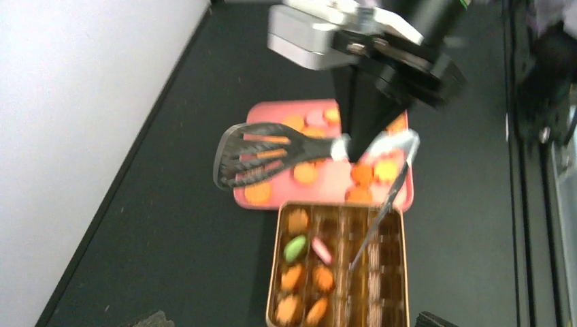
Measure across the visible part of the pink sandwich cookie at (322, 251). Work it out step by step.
Physical span ≈ 4.0 cm
Opposite edges: (312, 239), (330, 261)
Span in the image = √((330 − 312)² + (261 − 239)²) = 28 px
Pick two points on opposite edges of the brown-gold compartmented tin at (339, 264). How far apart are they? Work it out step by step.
Physical span ≈ 18.0 cm
Opposite edges: (273, 264), (405, 264)
Span in the image = 405 − 273 = 132 px
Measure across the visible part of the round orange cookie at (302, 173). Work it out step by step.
Physical span ≈ 4.1 cm
Opposite edges: (293, 173), (317, 173)
Span in the image = 317 − 293 = 24 px
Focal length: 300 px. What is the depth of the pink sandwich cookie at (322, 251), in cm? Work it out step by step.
Distance from the camera = focal length × physical span ÷ span in the image = 300 × 4.0 ÷ 28 = 42.9 cm
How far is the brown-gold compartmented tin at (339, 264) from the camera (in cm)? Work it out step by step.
Distance from the camera = focal length × physical span ÷ span in the image = 300 × 18.0 ÷ 132 = 40.9 cm
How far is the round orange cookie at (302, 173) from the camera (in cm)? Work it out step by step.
Distance from the camera = focal length × physical span ÷ span in the image = 300 × 4.1 ÷ 24 = 51.2 cm
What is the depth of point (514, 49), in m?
0.563
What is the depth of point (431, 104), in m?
0.196
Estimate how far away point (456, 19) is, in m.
0.189
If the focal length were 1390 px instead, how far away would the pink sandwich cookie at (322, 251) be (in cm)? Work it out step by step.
Distance from the camera = focal length × physical span ÷ span in the image = 1390 × 4.0 ÷ 28 = 198.6 cm
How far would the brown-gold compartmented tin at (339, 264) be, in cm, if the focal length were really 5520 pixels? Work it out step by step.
Distance from the camera = focal length × physical span ÷ span in the image = 5520 × 18.0 ÷ 132 = 752.7 cm
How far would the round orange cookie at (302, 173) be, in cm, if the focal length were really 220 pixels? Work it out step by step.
Distance from the camera = focal length × physical span ÷ span in the image = 220 × 4.1 ÷ 24 = 37.6 cm
